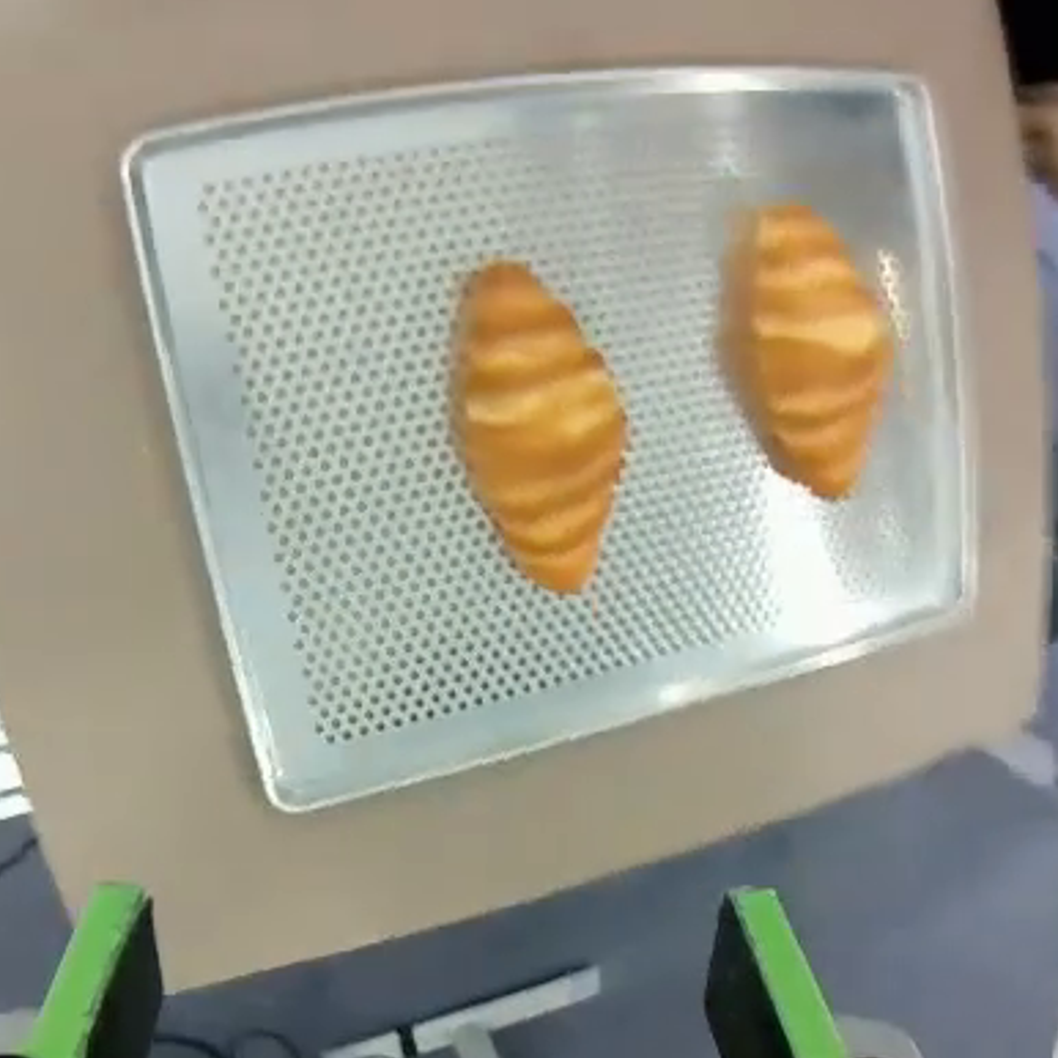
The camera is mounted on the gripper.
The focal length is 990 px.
If a label said the croissant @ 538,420 is shorter than the perforated tray @ 308,237, would the label be inaccurate?

no

If the perforated tray @ 308,237 must leave the photo by the nearest side, which way does it travel, left or right?

left

If a slot were cut just big enough for the croissant to pass through lying flat, could the perforated tray @ 308,237 also pass through it?

no

If the camera pans right, does the perforated tray @ 308,237 leave the frame later or earlier than whatever is at the centre right now?

earlier

